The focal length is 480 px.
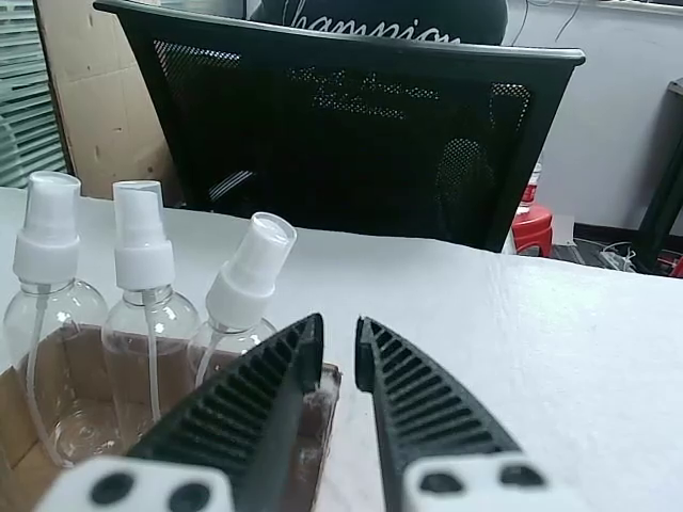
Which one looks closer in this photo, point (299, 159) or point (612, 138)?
point (299, 159)

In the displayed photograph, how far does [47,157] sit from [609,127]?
6.278 feet

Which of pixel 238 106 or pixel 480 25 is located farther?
pixel 480 25

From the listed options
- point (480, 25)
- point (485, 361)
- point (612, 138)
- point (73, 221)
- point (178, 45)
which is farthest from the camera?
point (612, 138)

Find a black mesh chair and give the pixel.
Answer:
(352, 128)

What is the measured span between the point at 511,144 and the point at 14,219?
1.655ft

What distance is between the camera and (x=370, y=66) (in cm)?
43.8

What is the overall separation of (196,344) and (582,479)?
0.217 m

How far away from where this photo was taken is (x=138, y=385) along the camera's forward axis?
21.6cm

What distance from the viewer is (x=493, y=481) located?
0.245 ft

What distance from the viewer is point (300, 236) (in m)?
0.479

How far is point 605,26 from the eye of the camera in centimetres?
177.4

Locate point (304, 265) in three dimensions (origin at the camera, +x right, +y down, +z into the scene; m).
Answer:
(-0.043, 0.008, 0.433)

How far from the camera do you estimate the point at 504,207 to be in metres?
0.574

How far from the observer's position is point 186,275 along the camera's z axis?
40.2cm

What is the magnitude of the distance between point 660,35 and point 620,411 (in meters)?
1.968

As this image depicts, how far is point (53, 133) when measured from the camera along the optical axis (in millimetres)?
1017

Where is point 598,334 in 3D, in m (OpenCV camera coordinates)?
(0.193, 0.061, 0.379)
